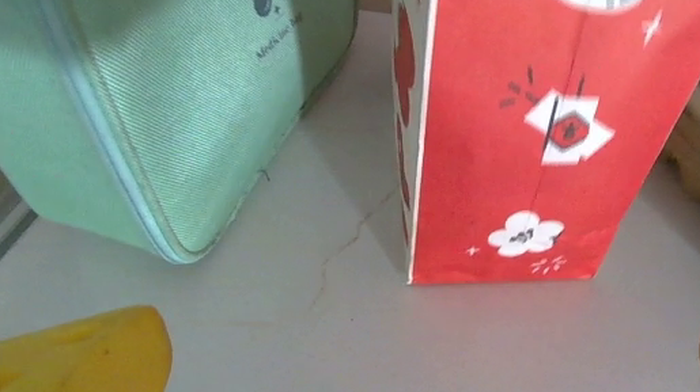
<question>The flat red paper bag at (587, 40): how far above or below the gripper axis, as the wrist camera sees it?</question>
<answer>0.019 m up in the wrist view.</answer>
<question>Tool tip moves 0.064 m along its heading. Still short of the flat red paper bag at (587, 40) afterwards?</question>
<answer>Yes.</answer>
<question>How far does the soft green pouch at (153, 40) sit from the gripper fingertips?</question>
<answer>The gap is 0.185 m.</answer>
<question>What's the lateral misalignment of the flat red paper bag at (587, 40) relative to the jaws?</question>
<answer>0.056 m to the right, approximately.</answer>
